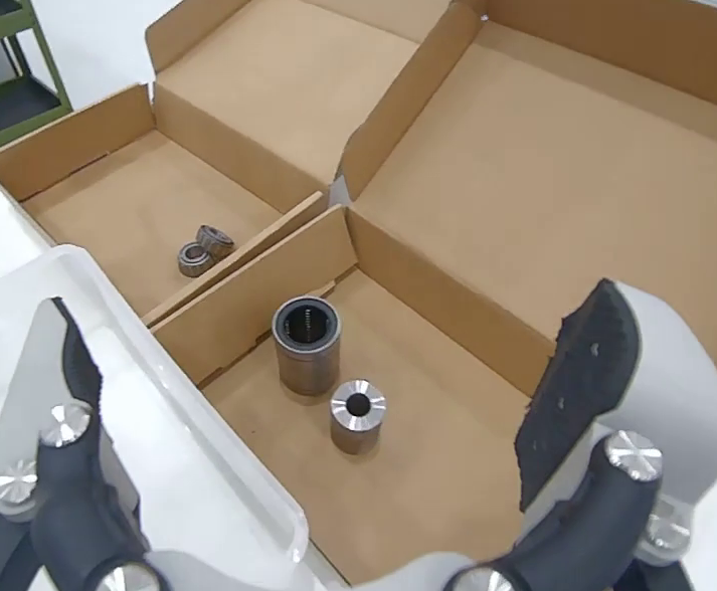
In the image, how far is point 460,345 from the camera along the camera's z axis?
1.379ft

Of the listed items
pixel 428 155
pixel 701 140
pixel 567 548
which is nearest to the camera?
pixel 567 548

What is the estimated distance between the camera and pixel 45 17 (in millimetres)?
2133

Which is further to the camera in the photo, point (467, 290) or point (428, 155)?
point (428, 155)

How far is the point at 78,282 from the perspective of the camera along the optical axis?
388 millimetres

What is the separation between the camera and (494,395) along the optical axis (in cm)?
39.5

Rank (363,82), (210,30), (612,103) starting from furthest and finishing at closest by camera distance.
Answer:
(210,30)
(363,82)
(612,103)

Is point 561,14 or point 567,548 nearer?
point 567,548

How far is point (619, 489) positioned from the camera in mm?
73

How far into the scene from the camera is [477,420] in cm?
38.2

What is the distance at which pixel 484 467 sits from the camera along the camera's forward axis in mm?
362

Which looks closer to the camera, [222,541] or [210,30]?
[222,541]

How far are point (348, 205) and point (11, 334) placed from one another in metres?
0.302

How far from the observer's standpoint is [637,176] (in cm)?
34.3

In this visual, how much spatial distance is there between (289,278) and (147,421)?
16.4 cm

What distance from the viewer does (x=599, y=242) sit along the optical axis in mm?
346

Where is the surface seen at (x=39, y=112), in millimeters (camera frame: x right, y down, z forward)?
(-1034, -590, 1437)

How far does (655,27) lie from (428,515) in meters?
0.371

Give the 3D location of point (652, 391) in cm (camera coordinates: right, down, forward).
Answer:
(4.7, 1.6, 7.9)

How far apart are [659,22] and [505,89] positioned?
114mm

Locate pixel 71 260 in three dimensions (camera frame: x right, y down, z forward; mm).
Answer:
(-233, -27, 369)

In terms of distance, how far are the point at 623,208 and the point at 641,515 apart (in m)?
0.323

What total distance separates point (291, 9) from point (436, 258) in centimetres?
41.1
